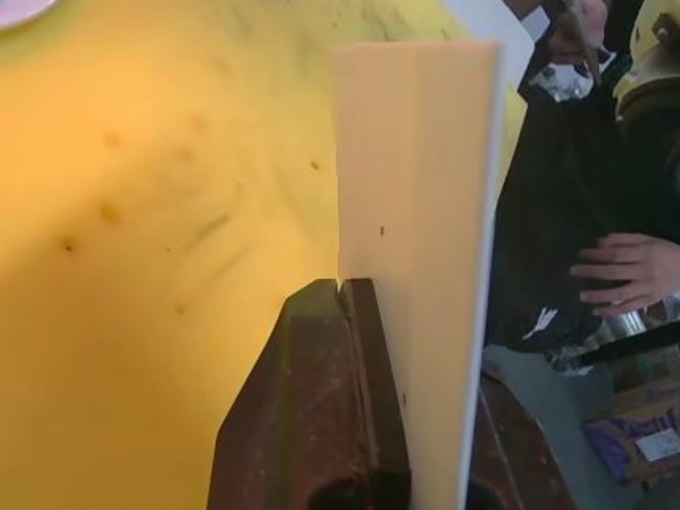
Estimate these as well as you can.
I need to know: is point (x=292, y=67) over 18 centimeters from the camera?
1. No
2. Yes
2

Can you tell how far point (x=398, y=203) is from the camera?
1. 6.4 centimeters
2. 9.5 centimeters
1

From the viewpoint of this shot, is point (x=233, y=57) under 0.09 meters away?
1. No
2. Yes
1

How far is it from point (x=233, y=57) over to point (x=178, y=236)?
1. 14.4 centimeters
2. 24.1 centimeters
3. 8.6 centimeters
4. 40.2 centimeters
3

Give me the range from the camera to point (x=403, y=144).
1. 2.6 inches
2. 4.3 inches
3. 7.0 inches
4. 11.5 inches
1

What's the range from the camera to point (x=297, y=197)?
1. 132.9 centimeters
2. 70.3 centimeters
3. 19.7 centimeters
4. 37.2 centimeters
3

